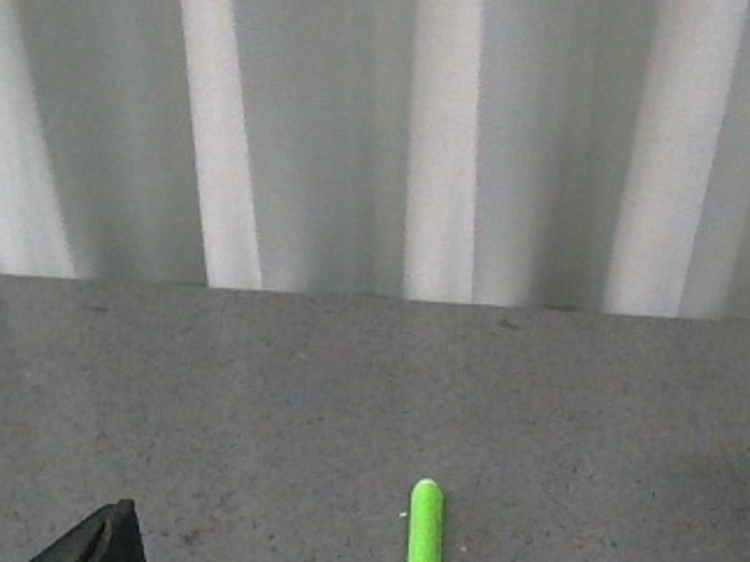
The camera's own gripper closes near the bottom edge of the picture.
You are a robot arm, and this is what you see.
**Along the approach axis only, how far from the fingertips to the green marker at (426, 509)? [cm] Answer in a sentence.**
The along-axis distance from the fingertips to the green marker at (426, 509) works out to 28.5 centimeters.

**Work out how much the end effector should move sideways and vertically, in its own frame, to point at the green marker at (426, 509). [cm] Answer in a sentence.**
In gripper coordinates, pointing the fingers straight at the green marker at (426, 509) calls for a shift of 0.4 centimeters to the left and 23.4 centimeters down.

